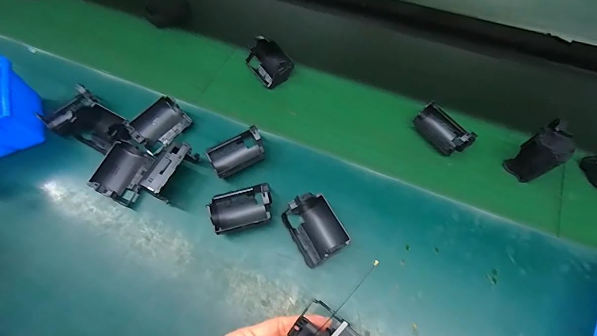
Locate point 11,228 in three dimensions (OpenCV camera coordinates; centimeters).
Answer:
(-36.7, 7.7, 40.4)

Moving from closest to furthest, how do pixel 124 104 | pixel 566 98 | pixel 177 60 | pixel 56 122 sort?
pixel 56 122, pixel 124 104, pixel 566 98, pixel 177 60

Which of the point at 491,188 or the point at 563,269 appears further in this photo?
the point at 491,188

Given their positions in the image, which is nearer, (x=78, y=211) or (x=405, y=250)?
(x=405, y=250)

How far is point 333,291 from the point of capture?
13.38 inches

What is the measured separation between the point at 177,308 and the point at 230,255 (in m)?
0.08

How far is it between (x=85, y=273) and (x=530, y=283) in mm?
489

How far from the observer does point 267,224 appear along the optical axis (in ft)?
1.21

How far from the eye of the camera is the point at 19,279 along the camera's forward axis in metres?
0.37

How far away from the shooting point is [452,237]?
1.148 ft

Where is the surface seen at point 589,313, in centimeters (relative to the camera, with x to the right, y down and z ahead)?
(29.4, 14.6, 32.0)

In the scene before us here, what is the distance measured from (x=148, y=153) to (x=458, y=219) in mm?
391

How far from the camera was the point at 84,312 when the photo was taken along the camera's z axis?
347mm

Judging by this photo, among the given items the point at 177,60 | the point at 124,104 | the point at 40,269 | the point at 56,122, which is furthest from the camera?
the point at 177,60

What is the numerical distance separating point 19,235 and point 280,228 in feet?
1.08

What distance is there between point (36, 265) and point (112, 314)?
121 mm

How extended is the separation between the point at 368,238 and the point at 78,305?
0.33 meters

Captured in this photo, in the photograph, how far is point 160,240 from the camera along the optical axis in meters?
0.37

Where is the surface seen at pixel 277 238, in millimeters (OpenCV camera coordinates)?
(-25, 81, 364)

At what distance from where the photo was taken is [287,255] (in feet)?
1.17

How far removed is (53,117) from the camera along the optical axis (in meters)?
0.46

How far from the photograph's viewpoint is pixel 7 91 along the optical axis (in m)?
0.41
